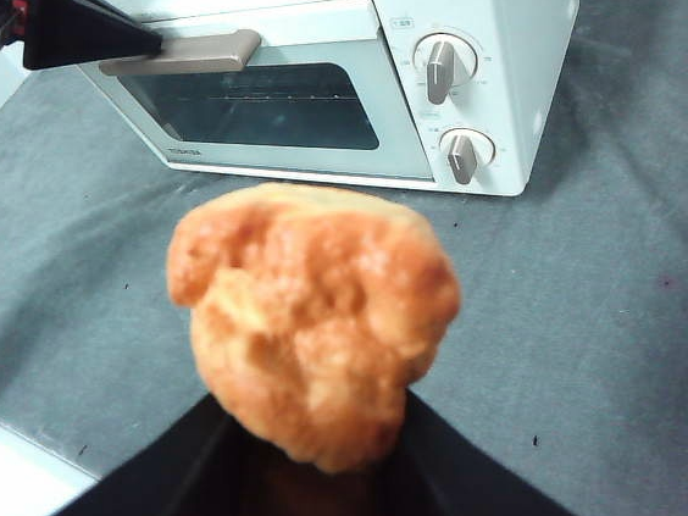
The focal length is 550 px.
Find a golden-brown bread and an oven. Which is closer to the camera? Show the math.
Golden-brown bread: at (316, 325), depth ≈ 8.4 cm
Oven: at (517, 67), depth ≈ 32.6 cm
Depths: 8.4 < 32.6
Closer: golden-brown bread
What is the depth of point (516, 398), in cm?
34.7
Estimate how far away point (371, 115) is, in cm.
39.0
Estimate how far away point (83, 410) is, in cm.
47.8
